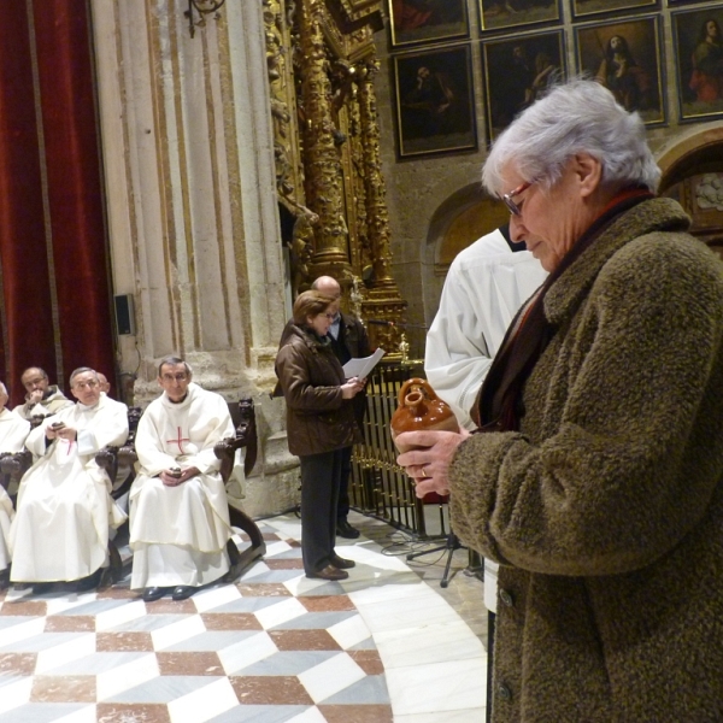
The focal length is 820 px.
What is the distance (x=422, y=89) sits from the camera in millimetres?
14227

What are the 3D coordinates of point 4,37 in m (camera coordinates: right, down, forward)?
(-3.02, -2.73, 6.97)

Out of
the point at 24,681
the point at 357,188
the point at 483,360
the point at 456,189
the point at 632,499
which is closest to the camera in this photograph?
the point at 632,499

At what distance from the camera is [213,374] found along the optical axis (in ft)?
21.5

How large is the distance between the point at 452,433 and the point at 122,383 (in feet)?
20.2

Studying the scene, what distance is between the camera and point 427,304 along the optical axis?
14781 mm

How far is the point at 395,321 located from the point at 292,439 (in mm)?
6685

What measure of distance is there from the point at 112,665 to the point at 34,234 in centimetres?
455

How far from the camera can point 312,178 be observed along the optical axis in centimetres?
908

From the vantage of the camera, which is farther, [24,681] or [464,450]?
[24,681]

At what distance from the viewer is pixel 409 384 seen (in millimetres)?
1551

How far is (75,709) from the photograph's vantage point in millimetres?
3273

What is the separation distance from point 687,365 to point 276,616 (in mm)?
3595

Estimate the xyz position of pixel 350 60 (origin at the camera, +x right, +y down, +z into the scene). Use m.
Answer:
(-0.15, -4.02, 11.02)

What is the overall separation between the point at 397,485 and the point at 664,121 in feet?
34.6

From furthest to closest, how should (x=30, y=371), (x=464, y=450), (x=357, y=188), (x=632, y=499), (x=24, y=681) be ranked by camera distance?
(x=357, y=188) > (x=30, y=371) > (x=24, y=681) > (x=464, y=450) > (x=632, y=499)

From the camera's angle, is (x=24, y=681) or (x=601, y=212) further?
(x=24, y=681)

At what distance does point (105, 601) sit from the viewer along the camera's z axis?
4.73 m

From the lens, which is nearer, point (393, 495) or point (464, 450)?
point (464, 450)

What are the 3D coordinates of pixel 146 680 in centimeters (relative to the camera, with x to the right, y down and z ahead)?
(-91, 135, 350)

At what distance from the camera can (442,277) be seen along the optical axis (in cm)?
1481

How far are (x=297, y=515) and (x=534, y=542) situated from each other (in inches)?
223

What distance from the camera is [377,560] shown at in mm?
5207
